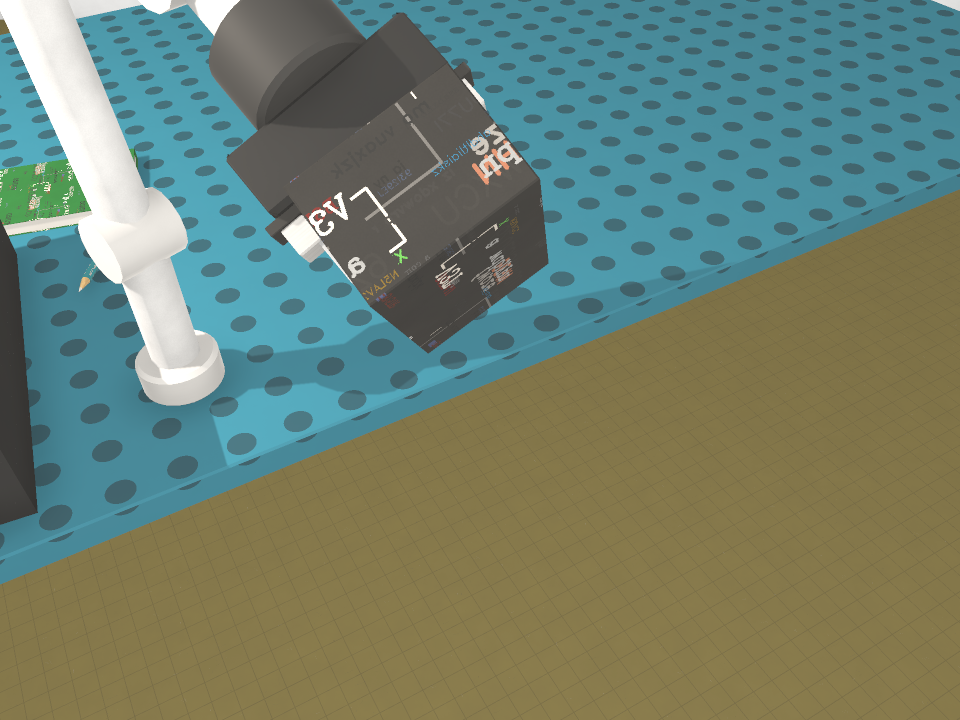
> What's the z-distance of the spot at pixel (364, 190) from the camera in mm?
around 370 millimetres
> delta depth the spot at pixel (46, 231) vs the spot at pixel (81, 418) in mm?
around 226 millimetres
> How far away from the viewer does the box at pixel (428, 210) sit in mm?
around 367 millimetres
> Is the spot at pixel (703, 473) more than 2000 millimetres from where the picture was taken?
no
